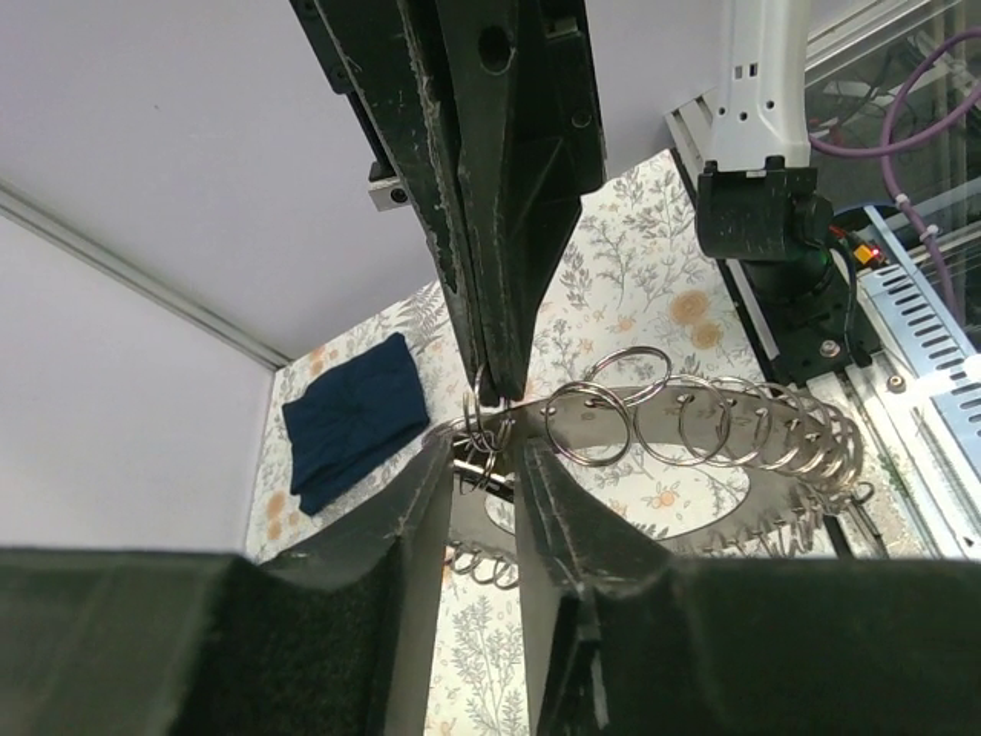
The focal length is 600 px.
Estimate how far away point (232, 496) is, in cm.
87.2
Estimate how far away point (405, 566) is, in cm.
7.3
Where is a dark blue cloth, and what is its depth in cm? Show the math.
Location: (362, 410)
Endpoints: (293, 463), (416, 371)
Size in pixels = sqrt((416 - 293)^2 + (463 - 371)^2) = 154 px
Real size ≈ 21.1 cm
Depth = focal length * real size / size in pixels = 600 * 21.1 / 154 = 82.2 cm
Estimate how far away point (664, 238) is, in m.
0.648
